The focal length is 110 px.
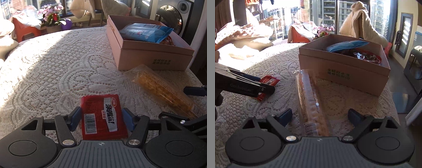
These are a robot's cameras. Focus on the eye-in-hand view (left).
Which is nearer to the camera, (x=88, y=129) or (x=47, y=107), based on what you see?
(x=88, y=129)

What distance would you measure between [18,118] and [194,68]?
1.16 m

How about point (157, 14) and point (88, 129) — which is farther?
point (157, 14)

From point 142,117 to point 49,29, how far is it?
1.82 meters

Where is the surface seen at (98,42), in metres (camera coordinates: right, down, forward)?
(-0.013, -0.115, 0.299)

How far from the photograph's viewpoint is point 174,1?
950mm

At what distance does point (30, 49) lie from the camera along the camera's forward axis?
10.75 inches

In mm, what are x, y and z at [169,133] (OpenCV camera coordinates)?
(46, 35, 62)

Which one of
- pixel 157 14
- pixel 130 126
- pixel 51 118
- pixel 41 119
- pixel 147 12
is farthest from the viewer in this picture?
pixel 147 12

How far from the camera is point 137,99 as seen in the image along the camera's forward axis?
181mm

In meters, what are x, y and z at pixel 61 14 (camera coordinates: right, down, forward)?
(-0.749, -1.271, 1.655)

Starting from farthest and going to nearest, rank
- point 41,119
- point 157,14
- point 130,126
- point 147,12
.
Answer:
point 147,12 > point 157,14 > point 130,126 > point 41,119

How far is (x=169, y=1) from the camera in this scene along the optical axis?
1.03 metres

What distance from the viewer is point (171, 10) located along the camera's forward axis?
109.4cm

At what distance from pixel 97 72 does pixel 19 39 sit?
66.26 inches

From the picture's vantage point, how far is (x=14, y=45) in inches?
10.88

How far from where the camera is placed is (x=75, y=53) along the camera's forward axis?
0.860 ft

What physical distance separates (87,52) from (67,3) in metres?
2.05

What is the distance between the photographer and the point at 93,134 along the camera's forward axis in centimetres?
12.2

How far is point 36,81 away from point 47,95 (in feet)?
0.16

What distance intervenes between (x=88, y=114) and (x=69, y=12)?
213.3 cm

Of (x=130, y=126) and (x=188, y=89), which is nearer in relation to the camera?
(x=130, y=126)

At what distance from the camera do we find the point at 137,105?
0.570 ft
